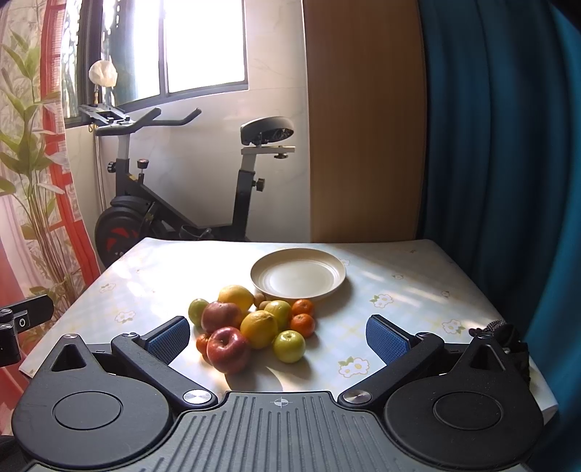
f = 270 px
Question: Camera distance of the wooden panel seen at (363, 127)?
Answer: 0.600 m.

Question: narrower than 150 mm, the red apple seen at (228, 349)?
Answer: Yes.

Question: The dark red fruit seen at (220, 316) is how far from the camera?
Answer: 0.394 m.

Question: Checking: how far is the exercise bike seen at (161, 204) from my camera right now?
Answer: 1.088 m.

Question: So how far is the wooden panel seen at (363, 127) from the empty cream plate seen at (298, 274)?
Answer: 0.397 m.

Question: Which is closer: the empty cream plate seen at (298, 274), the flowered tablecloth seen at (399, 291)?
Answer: The flowered tablecloth.

